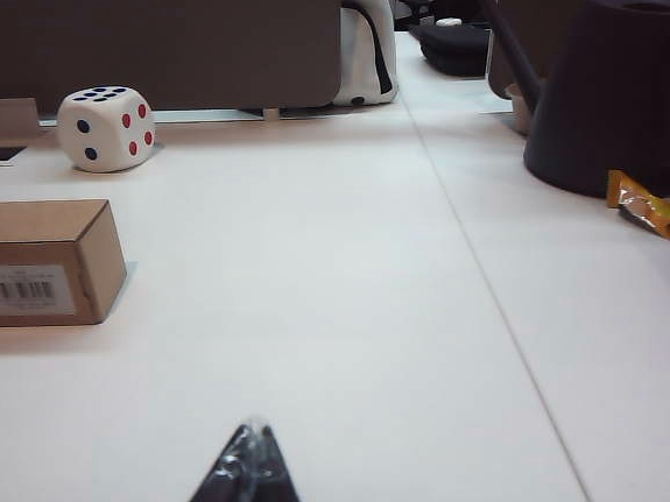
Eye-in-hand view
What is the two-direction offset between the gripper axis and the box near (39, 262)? It's 170 millimeters to the left and 125 millimeters down.
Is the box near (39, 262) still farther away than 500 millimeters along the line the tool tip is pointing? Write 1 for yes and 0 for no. 0
